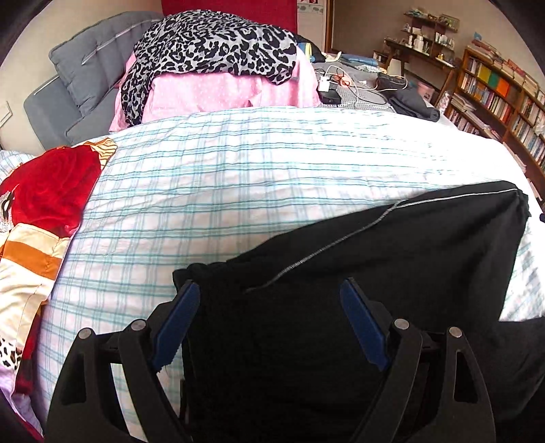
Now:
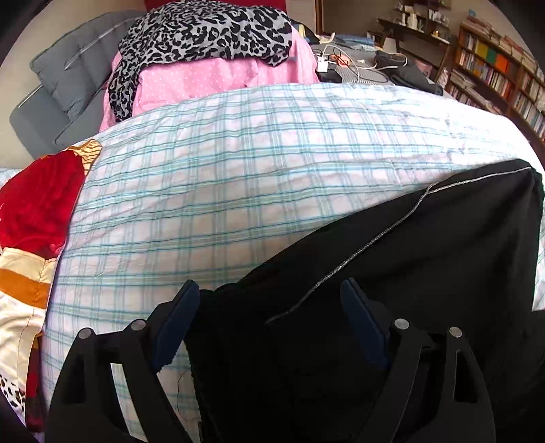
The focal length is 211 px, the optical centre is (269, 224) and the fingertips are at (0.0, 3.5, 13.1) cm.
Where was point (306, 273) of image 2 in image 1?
[278, 260]
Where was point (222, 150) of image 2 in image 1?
[223, 161]
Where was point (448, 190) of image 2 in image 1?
[418, 205]
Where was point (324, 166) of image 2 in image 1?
[305, 180]
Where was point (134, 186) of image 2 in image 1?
[146, 184]
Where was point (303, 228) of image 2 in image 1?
[281, 228]
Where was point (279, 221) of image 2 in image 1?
[263, 222]
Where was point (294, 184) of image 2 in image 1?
[278, 194]
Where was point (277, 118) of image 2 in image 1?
[271, 137]
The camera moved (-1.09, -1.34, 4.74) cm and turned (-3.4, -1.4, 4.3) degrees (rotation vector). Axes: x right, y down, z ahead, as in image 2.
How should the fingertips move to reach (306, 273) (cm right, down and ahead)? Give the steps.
Match in image 1: (278, 260)
Lens distortion: small
With the camera's turn undone = (278, 260) rotated by (3.4, 1.4, -4.3) degrees = (285, 246)
Shift in y = 246 − 273 = -27 px
Pixels from centre = 246 − 224 = 22 px
Depth = (focal length × move down − pixels from centre × move ahead) / shift = (211 × (-1.34) − 22 × 4.74) / (-27) = (-282.74 − 104.28) / (-27) = -387.02 / (-27) = 14.3 cm
Right of the camera = (x − centre x) × depth / focal length = (306 − 269) × 14.3 / 211 = 2.5 cm
Down from the camera = (y − centre y) × depth / focal length = (273 − 224) × 14.3 / 211 = 3.3 cm
From the fingertips = (right, down, depth) − fingertips = (2.5, 3.3, 14.3) − (0.0, 3.5, 13.1) = (2.5, -0.2, 1.2) cm
If I closed now, would that point be between the fingertips? maybe
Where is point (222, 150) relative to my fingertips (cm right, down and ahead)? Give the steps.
Match in image 1: (223, 161)
Lens distortion: small
With the camera's turn undone = (223, 161) rotated by (3.4, 1.4, -4.3) degrees = (222, 151)
Shift in y = 151 − 150 = 1 px, too small to triangulate
Estimated depth ≈ 23.0 cm
Right of the camera ≈ -5.4 cm
Down from the camera ≈ -8.7 cm
From the fingertips = (right, down, depth) − fingertips = (-5.4, -8.7, 23.0) − (0.0, 3.5, 13.1) = (-5.4, -12.2, 9.9) cm
If I closed now, would that point be between the fingertips? no
